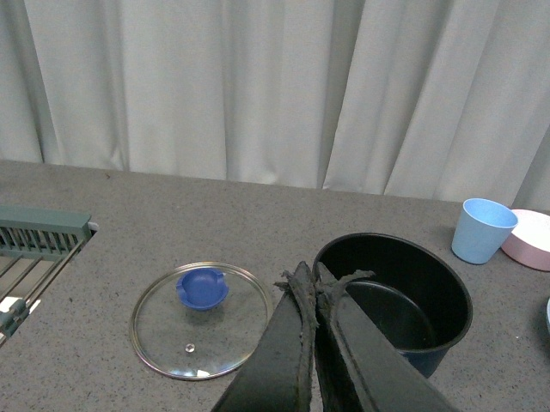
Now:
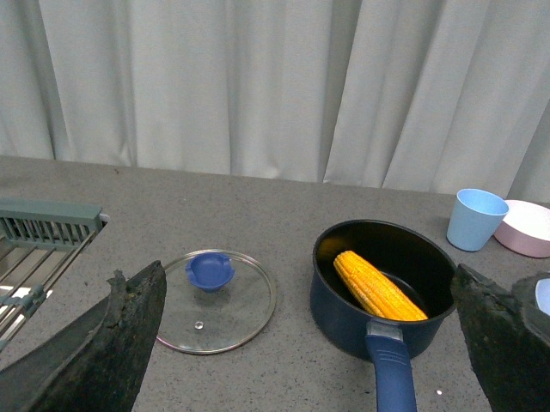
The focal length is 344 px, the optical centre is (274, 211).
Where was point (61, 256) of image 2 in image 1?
[48, 265]
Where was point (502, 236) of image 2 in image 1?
[510, 249]
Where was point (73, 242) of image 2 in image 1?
[61, 251]
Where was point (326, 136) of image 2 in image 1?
[327, 141]
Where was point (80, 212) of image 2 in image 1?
[68, 220]
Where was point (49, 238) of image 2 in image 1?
[35, 247]
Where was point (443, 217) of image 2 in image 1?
[447, 226]
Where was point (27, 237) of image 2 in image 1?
[13, 245]
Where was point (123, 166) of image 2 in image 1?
[114, 170]
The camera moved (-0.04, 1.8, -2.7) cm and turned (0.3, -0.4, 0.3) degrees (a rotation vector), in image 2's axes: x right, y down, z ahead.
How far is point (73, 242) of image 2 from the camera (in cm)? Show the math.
Match in image 1: (61, 251)
Lens distortion: small
Corrected for the turn = (61, 251) rotated by (-0.3, 0.4, -0.3) degrees = (64, 254)
Parallax in y = 254 − 242 = 12 px
Pixels from centre = 254 − 211 = 43 px
Depth = (focal length × move down − pixels from centre × move ahead) ÷ parallax = (344 × 1.8 − 43 × (-2.7)) ÷ 12 = (619.2 − (-116.1)) ÷ 12 = 735.3 ÷ 12 = 61.3 cm
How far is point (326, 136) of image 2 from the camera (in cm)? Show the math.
Match in image 1: (327, 141)
Lens distortion: small
Corrected for the turn = (327, 141) rotated by (-0.3, 0.4, -0.3) degrees = (329, 143)
Parallax in y = 143 − 136 = 7 px, too small to triangulate
Depth by eye ≈ 67.6 cm
